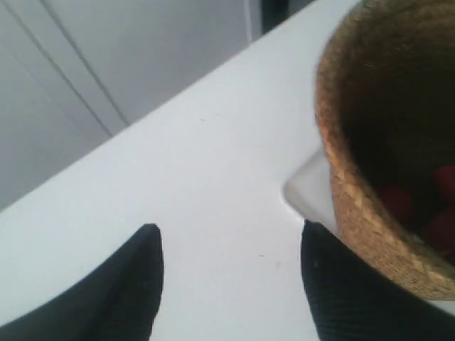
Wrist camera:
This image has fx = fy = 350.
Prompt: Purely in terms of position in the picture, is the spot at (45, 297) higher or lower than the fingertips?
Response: The spot at (45, 297) is lower in the picture.

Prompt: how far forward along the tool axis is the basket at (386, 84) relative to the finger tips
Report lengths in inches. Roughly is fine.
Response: Looking down the gripper's axis, the fingertips are behind the basket at (386, 84) by 11 inches.

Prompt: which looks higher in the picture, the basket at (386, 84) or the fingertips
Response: In the picture, the basket at (386, 84) appears higher than the fingertips.

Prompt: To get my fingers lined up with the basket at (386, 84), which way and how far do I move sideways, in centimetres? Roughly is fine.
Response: The sideways correction needed to align the end effector with the basket at (386, 84) is 17 centimetres right.

